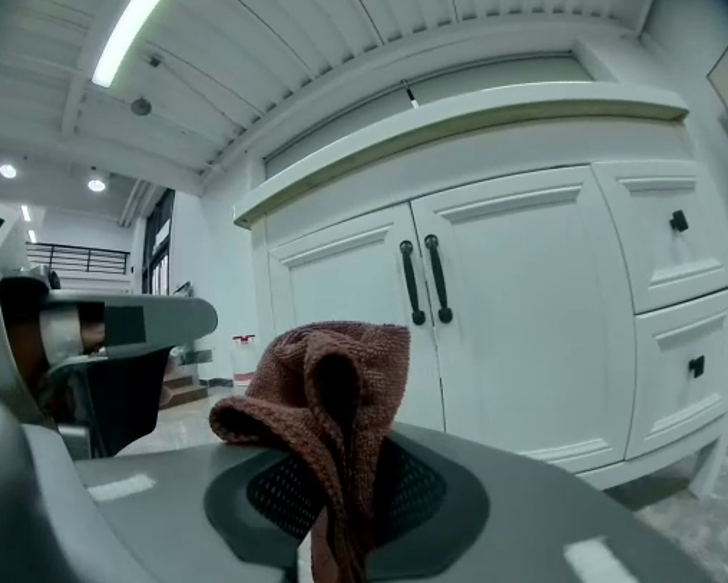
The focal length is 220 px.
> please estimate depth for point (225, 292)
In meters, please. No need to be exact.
Approximately 2.11 meters
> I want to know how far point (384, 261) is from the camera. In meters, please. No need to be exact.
Approximately 0.33 meters
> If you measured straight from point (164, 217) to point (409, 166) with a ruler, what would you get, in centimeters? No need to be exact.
Approximately 568 centimeters
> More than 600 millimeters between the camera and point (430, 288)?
Nope
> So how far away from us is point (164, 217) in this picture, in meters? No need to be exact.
Approximately 3.61 meters
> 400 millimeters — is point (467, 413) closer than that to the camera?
Yep
